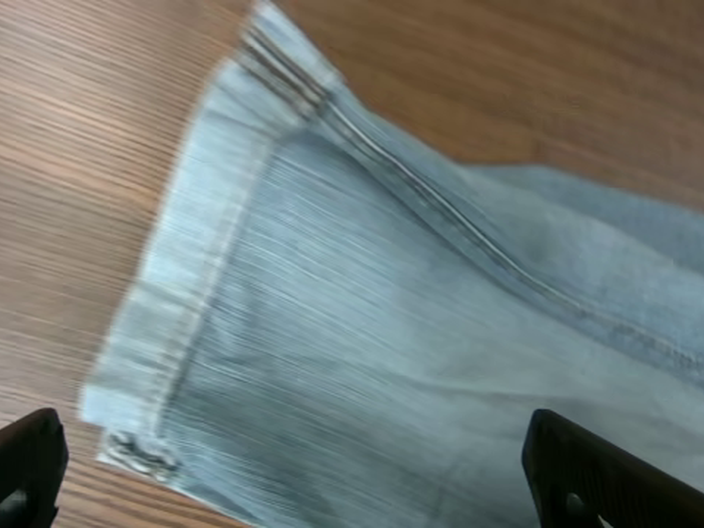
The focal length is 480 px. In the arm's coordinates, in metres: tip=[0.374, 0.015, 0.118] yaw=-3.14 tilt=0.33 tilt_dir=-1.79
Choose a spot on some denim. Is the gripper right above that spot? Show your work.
Denim: at (390, 295)
Going straight down, the gripper lands at: (275, 300)
Gap right in the picture ≈ 0.056 m
Gap up in the picture ≈ 0.002 m
Picture right, in the arm's axes = (cos(yaw), sin(yaw)) = (cos(-3.14), sin(-3.14)) = (-1.000, -0.002)
Picture up, in the arm's axes = (-sin(yaw), cos(yaw)) = (0.002, -1.000)
Move = gap right × picture right + gap up × picture up = 0.056 × (-1.000, -0.002) + 0.002 × (0.002, -1.000) = (-0.056, -0.002) m
New position = tip + move = (0.374, 0.015) + (-0.056, -0.002) = (0.318, 0.013) m
Distance to move = √((-0.056)² + (-0.002)²) = 0.056 m
Lined up (within 0.02 m)? 0.056 ≥ 0.02, so no
